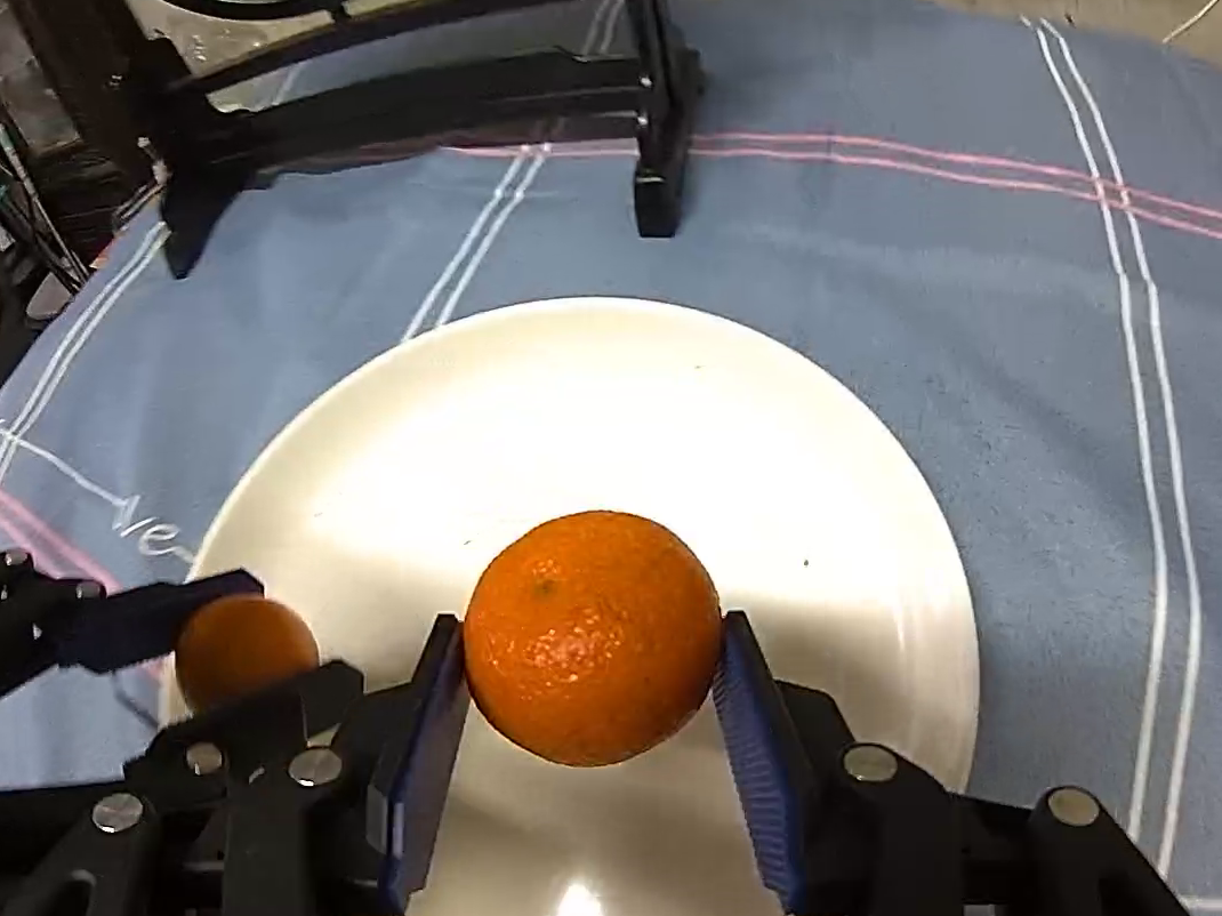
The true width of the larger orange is 4.3 centimetres.
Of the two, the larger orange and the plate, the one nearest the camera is the larger orange.
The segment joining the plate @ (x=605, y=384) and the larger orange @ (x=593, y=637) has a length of 15.7 centimetres.
